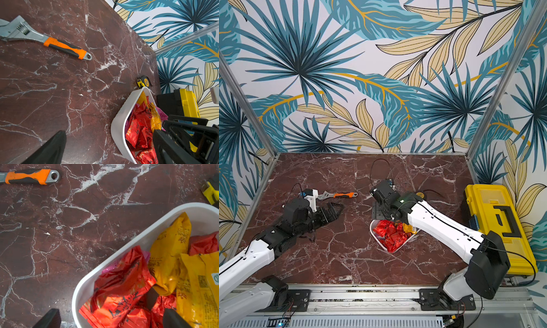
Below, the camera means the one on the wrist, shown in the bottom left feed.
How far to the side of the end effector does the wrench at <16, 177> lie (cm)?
19.7 left

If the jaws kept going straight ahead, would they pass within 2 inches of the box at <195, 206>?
Nope

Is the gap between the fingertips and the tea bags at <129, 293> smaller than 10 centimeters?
Yep

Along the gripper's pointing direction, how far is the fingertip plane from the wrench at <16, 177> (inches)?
9.1

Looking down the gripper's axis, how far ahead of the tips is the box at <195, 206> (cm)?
11.3

